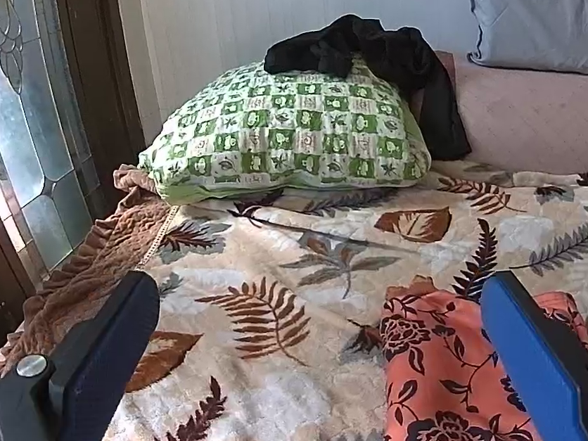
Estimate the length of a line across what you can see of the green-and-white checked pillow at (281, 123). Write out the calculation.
True size ≈ 21.9 cm
Endpoints: (278, 73), (286, 186)
Size in the image = √((286 − 278)² + (186 − 73)²) = 113 px
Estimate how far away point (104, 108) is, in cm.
115.7
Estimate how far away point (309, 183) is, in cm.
77.0
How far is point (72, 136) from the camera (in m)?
1.037
